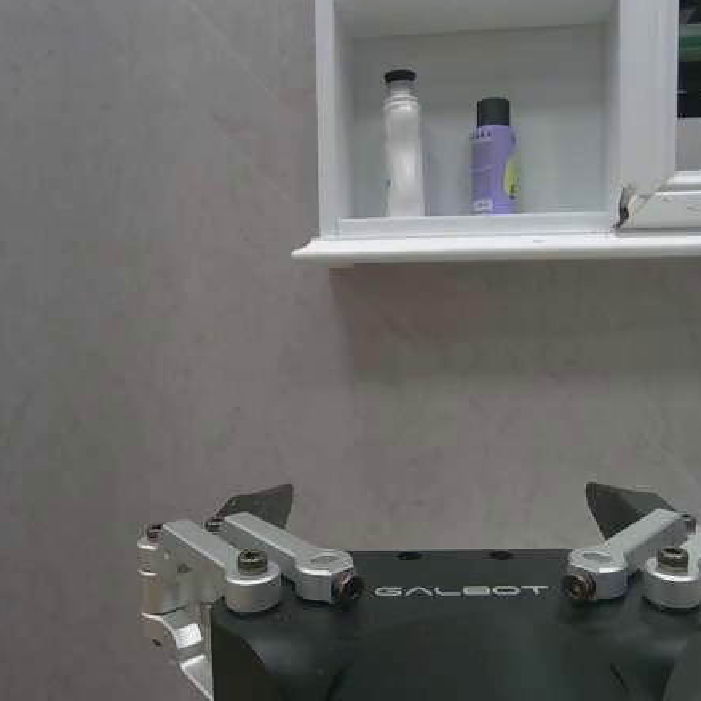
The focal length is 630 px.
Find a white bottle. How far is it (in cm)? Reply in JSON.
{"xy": [403, 147], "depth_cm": 62.0}
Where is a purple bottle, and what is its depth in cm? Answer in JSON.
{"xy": [495, 182], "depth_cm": 62.7}
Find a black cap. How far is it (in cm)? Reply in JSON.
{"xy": [492, 110], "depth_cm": 62.5}
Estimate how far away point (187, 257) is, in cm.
73.7
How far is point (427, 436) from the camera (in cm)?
71.4
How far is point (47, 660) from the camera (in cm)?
81.2
